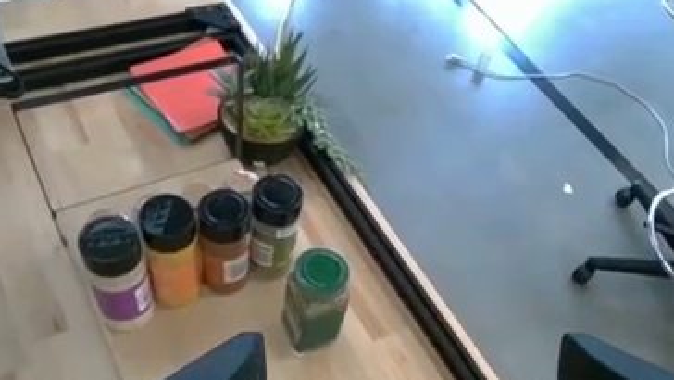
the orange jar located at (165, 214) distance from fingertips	40.8 centimetres
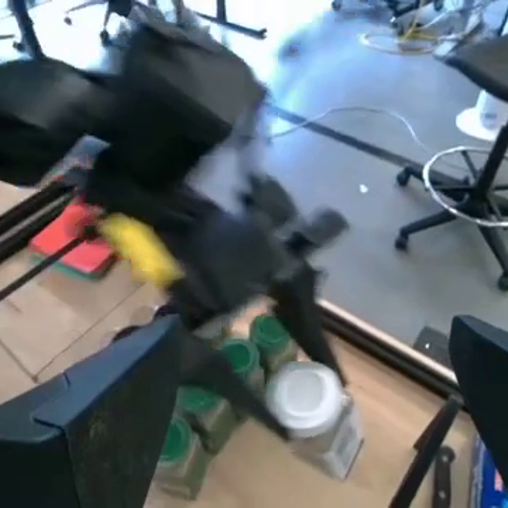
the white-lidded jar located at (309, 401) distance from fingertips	17.6 centimetres
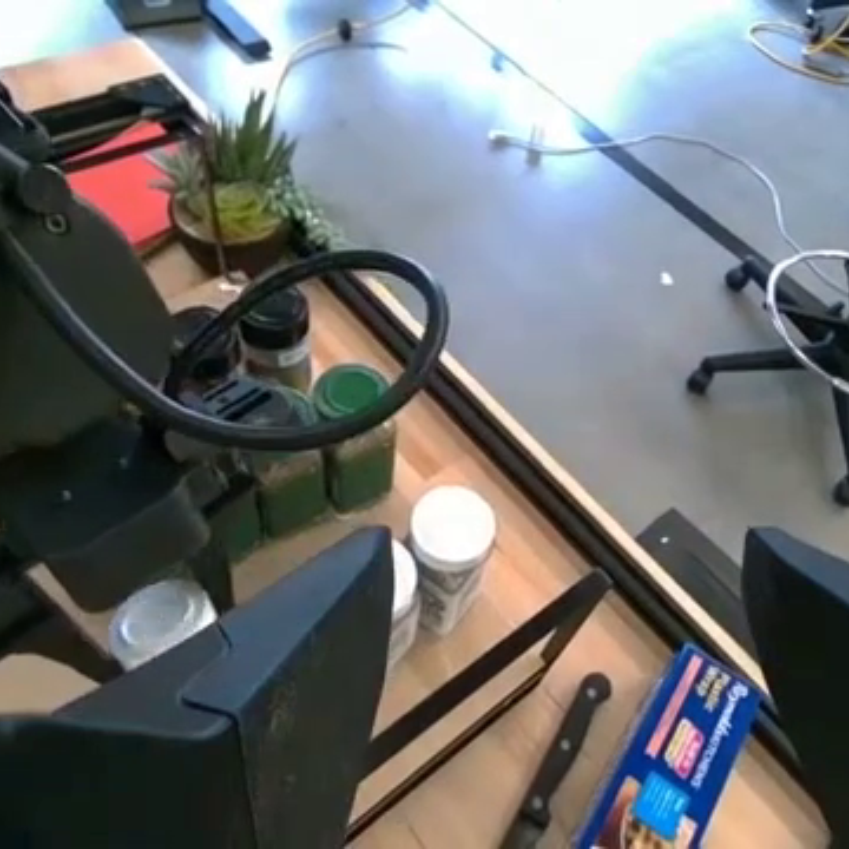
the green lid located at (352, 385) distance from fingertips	35.3 centimetres
